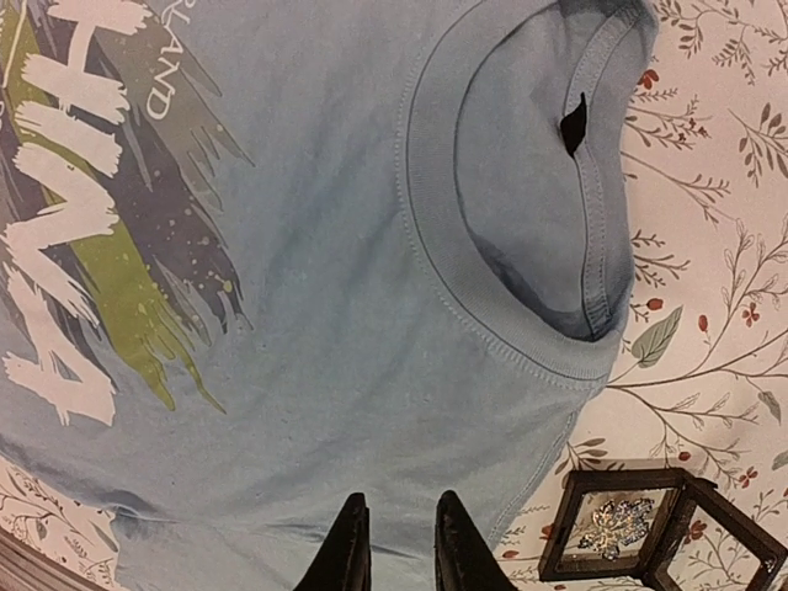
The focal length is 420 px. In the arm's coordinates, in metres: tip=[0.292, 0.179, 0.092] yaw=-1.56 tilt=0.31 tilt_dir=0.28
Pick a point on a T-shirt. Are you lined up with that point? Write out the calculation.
T-shirt: at (315, 261)
Going straight down, the gripper lands at: (416, 393)
Offset right in the image: about -0.039 m
Offset up in the image: about 0.054 m
Image right, in the arm's axes = (cos(yaw), sin(yaw)) = (cos(-1.56), sin(-1.56)) = (0.011, -1.000)
Image up, in the arm's axes = (-sin(yaw), cos(yaw)) = (1.000, 0.011)
Move = offset right * image right + offset up * image up = -0.039 * (0.011, -1.000) + 0.054 * (1.000, 0.011) = (0.054, 0.040) m
Goal = tip + move = (0.292, 0.179) + (0.054, 0.040) = (0.346, 0.219) m
Length of the move = sqrt(0.054^2 + 0.040^2) = 0.067 m
Lined up (within 0.02 m)? 0.067 >= 0.02, so no
